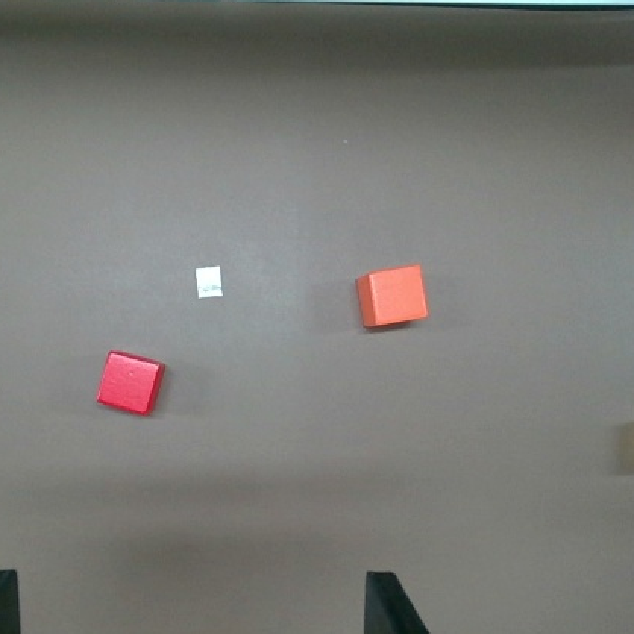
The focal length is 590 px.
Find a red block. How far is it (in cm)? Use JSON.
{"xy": [129, 378], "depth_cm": 54.1}
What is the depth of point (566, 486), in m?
0.598
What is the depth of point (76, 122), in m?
0.581
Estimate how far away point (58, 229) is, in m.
0.582
